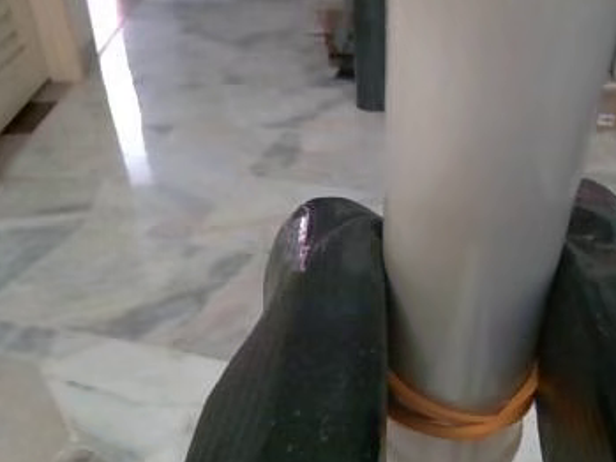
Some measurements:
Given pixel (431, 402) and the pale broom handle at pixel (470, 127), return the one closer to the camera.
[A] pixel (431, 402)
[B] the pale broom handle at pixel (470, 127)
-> B
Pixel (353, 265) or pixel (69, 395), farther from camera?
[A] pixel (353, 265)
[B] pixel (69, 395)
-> B
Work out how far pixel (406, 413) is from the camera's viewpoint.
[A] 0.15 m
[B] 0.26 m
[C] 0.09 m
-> C
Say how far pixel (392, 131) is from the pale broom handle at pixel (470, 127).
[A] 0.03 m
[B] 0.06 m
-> A
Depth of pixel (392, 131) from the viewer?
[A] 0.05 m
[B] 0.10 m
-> B
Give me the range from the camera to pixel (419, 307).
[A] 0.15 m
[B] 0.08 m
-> B
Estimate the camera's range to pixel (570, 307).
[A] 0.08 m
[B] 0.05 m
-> A
